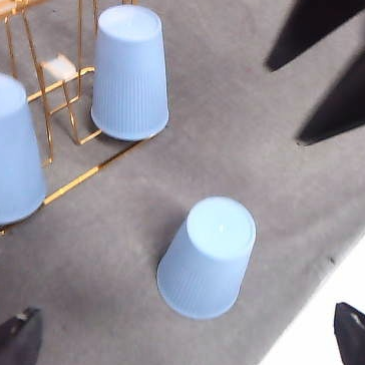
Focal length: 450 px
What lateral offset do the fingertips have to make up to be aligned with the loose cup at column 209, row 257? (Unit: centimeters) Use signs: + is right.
1.3
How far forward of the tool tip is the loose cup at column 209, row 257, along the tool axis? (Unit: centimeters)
19.2
